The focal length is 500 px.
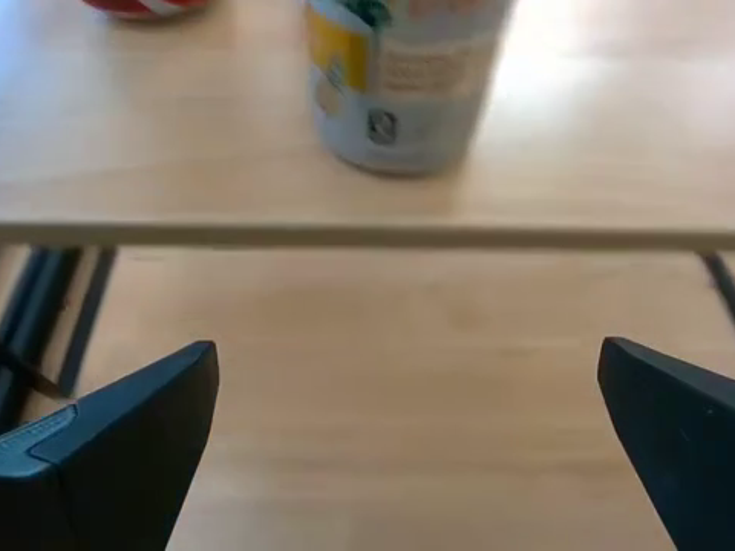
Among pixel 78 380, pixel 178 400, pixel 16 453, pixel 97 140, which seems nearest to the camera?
pixel 16 453

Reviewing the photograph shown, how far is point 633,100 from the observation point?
0.186 meters

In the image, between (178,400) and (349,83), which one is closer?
(178,400)

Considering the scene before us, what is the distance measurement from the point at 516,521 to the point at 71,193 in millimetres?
235

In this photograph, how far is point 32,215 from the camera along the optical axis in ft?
0.478

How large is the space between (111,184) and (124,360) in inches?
6.08

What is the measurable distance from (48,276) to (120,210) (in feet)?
0.574

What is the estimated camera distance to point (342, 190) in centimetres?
15.6

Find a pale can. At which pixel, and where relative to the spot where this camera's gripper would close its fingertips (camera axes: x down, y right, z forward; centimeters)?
[397, 77], offset (-7.0, -0.2, 1.5)

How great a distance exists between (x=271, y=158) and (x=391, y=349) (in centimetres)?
15.5

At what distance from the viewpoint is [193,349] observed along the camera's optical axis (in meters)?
0.100

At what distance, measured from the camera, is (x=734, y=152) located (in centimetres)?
17.2

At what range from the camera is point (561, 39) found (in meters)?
0.206

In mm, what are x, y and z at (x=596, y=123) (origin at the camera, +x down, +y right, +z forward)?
(-54, 82, 178)

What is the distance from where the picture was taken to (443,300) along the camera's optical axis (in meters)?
0.306

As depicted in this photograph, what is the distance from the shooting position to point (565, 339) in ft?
0.966

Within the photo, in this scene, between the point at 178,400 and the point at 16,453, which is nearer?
the point at 16,453

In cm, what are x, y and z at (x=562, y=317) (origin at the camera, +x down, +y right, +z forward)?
(2.6, 11.9, 30.3)
